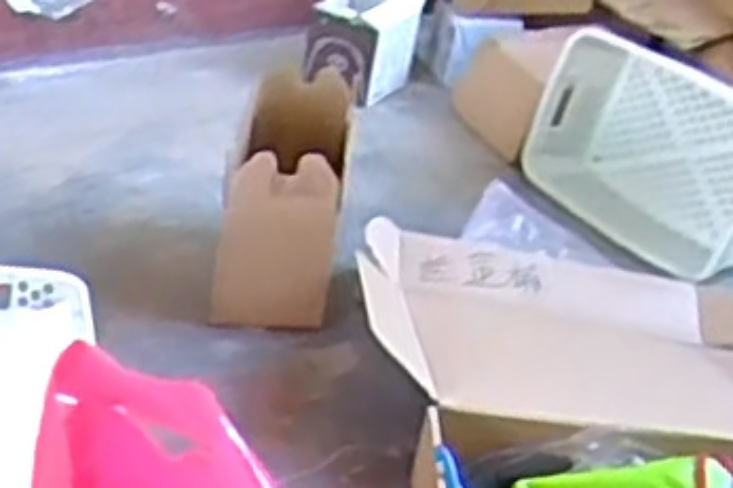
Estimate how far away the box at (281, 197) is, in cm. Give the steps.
Opposite edges: (298, 70), (266, 327)
True size: about 25.6 cm
Size in pixels = sqrt((298 - 266)^2 + (327 - 70)^2) = 259 px
Focal length: about 1200 px
Depth = focal length * true size / size in pixels = 1200 * 25.6 / 259 = 118.6 cm
